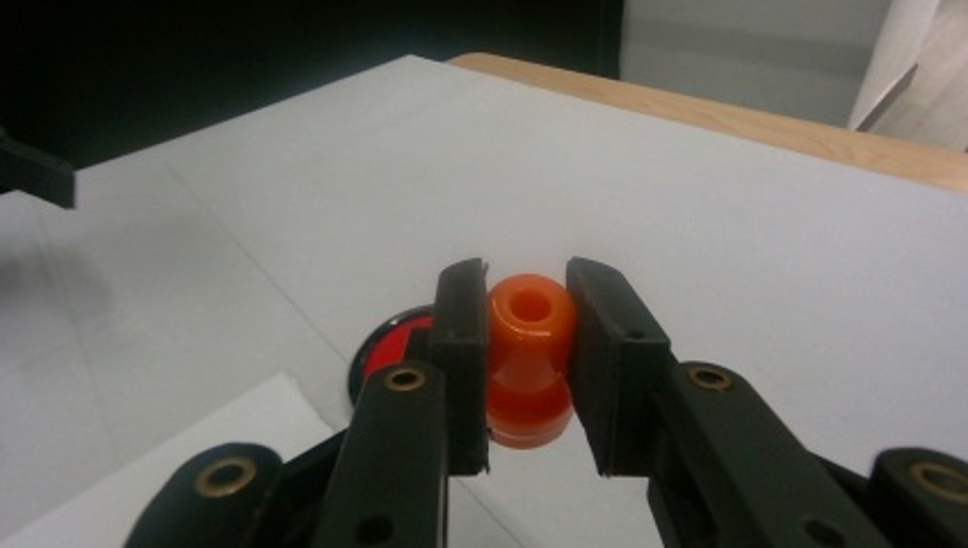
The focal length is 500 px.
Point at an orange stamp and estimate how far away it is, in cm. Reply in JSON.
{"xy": [526, 361], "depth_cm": 9.2}
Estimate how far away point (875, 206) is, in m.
0.265
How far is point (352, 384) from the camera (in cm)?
19.9
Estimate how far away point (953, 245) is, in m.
0.236
